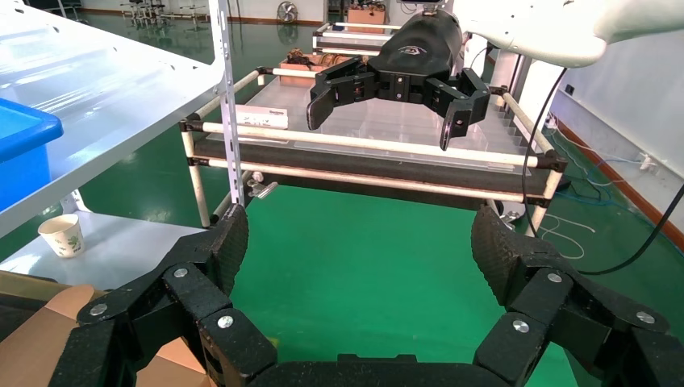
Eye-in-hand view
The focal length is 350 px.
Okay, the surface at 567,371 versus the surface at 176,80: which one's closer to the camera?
surface at 567,371
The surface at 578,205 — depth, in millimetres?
2321
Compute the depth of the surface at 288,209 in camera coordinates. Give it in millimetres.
762
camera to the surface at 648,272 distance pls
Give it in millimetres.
1843
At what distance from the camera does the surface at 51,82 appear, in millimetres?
514
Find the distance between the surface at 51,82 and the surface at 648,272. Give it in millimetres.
2510
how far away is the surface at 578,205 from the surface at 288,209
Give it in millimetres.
2299
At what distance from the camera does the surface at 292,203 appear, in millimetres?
781
